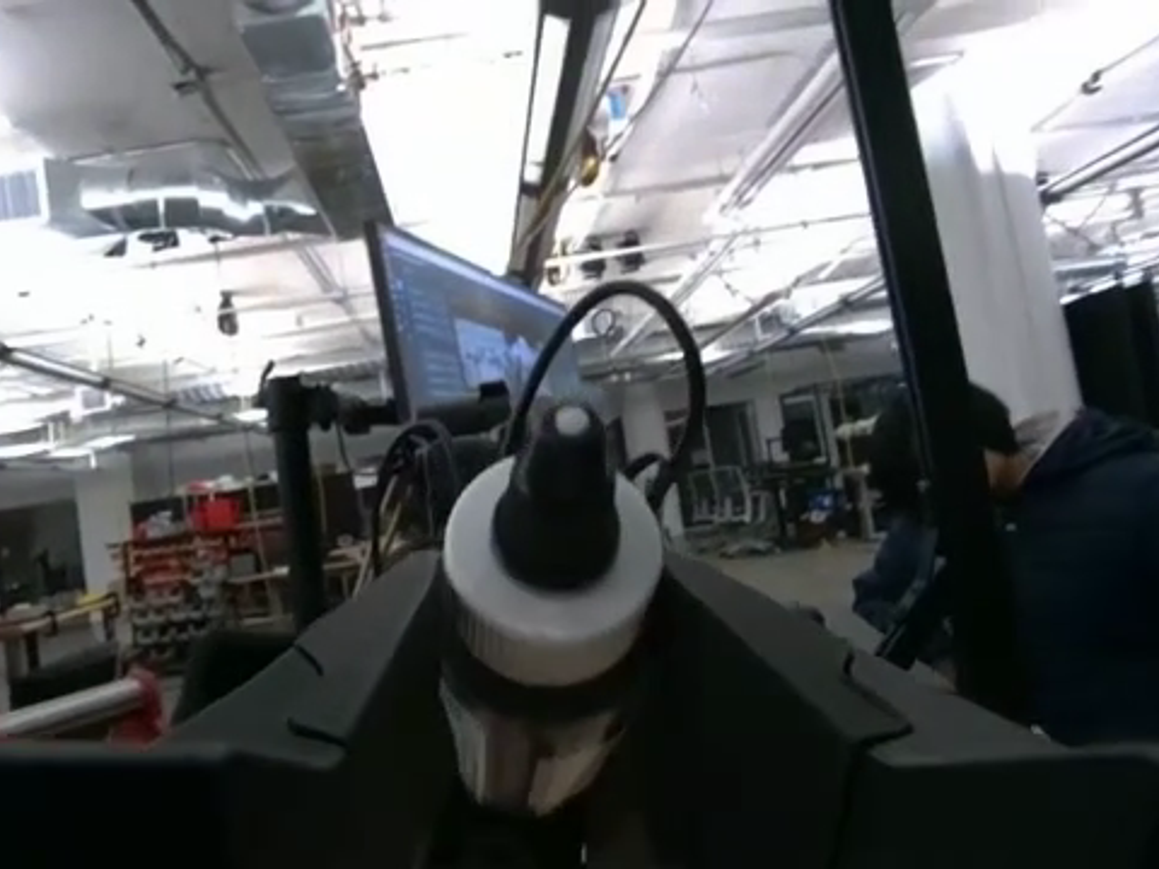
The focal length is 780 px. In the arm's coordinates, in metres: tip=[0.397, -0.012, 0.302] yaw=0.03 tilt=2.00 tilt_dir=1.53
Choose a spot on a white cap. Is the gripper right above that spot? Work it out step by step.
White cap: at (549, 631)
Where the gripper would land: (570, 703)
Error right in the image ≈ -0.001 m
Error up in the image ≈ -0.013 m (measured parallel to the ground, though from here the point appears above the landing spot)
Image right, in the arm's axes = (cos(yaw), sin(yaw)) = (cos(0.03), sin(0.03)) = (1.000, 0.030)
Image up, in the arm's axes = (-sin(yaw), cos(yaw)) = (-0.030, 1.000)
Move = error right · image right + error up · image up = -0.001 · (1.000, 0.030) + (-0.013) · (-0.030, 1.000) = (-0.001, -0.013) m
Target = tip + move = (0.397, -0.012) + (-0.001, -0.013) = (0.396, -0.025) m
Distance to move = √((-0.001)² + (-0.013)²) = 0.013 m
Lined up (within 0.02 m)? 0.013 < 0.02, so yes
